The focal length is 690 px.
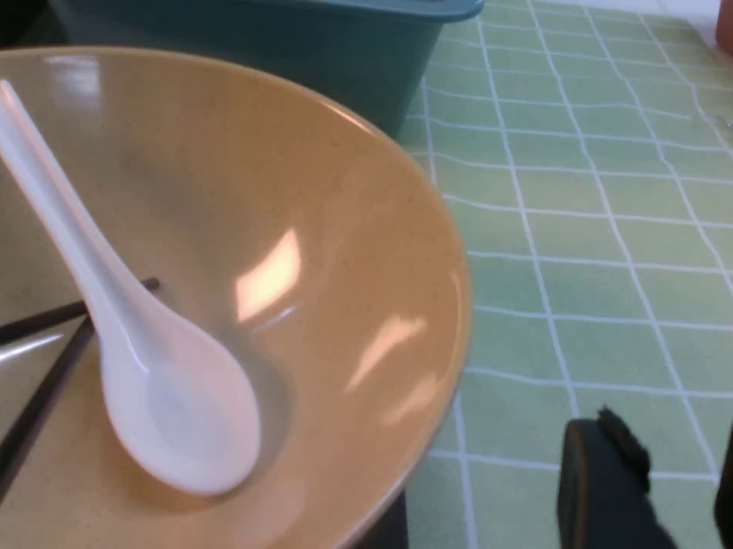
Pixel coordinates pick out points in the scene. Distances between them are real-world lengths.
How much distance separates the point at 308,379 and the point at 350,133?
84 millimetres

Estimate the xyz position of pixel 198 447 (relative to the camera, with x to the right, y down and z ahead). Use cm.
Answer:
(-5.0, 5.2, 21.1)

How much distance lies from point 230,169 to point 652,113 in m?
0.268

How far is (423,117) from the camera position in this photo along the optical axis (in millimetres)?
393

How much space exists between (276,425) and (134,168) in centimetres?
10.7

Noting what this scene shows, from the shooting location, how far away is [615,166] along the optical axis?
36.1 cm

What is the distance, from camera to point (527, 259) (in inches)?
12.06

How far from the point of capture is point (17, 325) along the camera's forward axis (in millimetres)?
242

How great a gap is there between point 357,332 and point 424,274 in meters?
0.033

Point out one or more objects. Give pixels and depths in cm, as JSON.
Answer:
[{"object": "tan bowl", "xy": [339, 229], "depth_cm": 24.1}]

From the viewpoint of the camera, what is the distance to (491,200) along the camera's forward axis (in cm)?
33.8

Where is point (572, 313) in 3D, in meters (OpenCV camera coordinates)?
(0.085, 0.016, 0.282)

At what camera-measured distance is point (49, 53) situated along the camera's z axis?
0.236 m

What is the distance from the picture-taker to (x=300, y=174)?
248 millimetres

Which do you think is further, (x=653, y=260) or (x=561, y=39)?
(x=561, y=39)

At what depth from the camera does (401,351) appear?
199 mm

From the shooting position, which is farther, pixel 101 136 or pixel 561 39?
pixel 561 39
